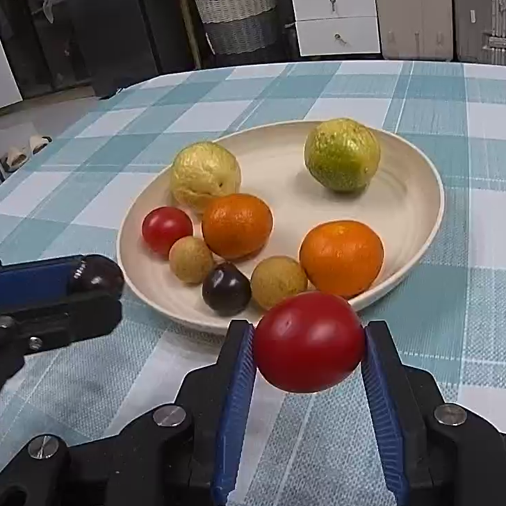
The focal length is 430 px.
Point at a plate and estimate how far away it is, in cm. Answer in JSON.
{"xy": [400, 203], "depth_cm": 26.8}
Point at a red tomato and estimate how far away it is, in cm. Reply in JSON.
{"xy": [308, 341], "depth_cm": 10.8}
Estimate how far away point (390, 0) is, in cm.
171.9
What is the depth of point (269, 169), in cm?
32.1
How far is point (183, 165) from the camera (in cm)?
26.6
